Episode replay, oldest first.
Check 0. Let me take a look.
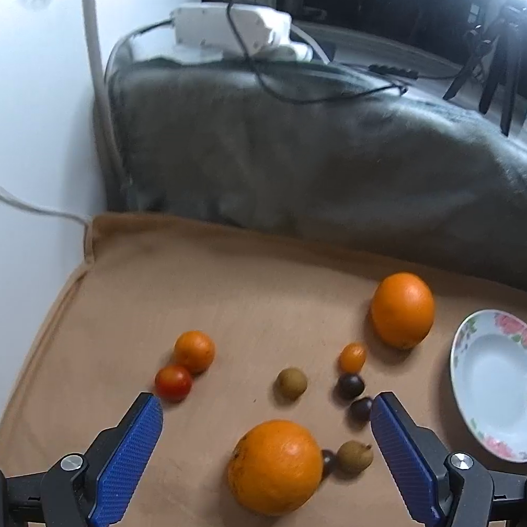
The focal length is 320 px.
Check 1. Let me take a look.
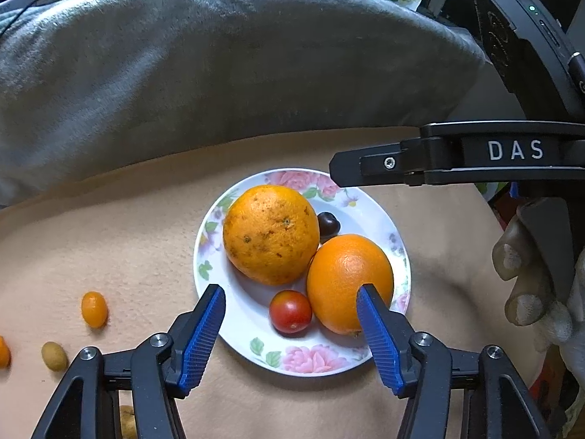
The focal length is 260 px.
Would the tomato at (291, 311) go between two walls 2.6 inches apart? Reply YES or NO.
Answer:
YES
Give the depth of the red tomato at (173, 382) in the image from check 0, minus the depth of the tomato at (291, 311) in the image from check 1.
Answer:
3.4 inches
